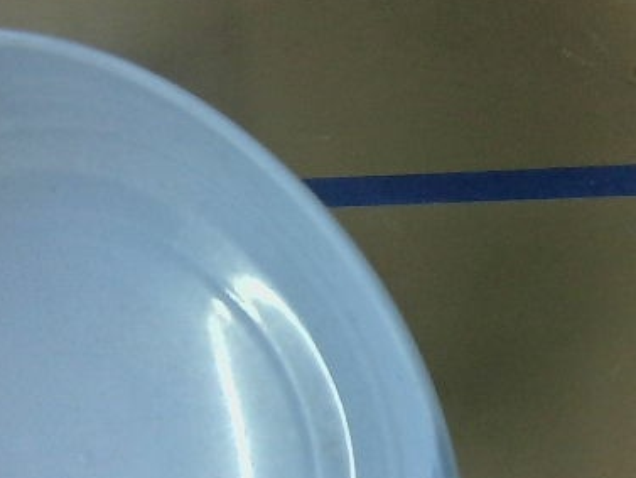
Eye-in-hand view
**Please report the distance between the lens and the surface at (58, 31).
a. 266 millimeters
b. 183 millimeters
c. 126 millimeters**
a. 266 millimeters

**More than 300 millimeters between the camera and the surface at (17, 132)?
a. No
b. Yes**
a. No

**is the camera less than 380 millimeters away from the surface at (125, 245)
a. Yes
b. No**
a. Yes

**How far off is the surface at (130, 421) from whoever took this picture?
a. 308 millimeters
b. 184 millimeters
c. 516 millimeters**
b. 184 millimeters

